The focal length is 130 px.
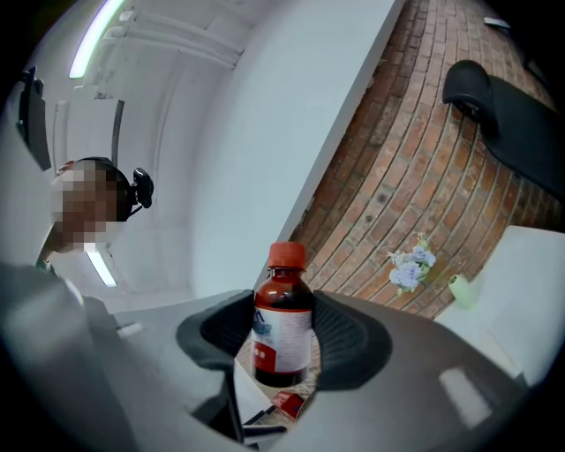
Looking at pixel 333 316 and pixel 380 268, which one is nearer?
pixel 333 316

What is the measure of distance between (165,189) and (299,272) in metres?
2.20

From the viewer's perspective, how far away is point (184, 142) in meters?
1.29

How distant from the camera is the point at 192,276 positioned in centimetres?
213.6

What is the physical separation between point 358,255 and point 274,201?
406mm

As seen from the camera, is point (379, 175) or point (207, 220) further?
point (207, 220)

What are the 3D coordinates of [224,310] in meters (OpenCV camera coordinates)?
(-0.032, 0.047, 0.062)

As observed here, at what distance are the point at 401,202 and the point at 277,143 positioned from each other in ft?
1.75

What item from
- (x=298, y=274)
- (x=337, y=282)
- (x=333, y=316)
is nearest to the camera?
(x=333, y=316)

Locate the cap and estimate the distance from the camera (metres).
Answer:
(286,256), 0.092 metres

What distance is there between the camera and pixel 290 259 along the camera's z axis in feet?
0.30

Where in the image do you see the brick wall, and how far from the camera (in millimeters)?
(388, 176), 384 millimeters

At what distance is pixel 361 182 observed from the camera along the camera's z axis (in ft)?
1.48

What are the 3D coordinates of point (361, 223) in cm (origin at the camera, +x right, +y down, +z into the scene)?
(29.5, -0.4, 46.4)

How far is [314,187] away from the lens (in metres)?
0.52

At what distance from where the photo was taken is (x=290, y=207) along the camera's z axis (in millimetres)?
509

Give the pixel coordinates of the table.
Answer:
(530, 282)

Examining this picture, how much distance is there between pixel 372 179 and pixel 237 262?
85.3cm

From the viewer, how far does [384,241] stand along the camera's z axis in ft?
1.35

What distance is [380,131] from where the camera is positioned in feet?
1.22

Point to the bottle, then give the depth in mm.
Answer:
(282,323), 77 mm
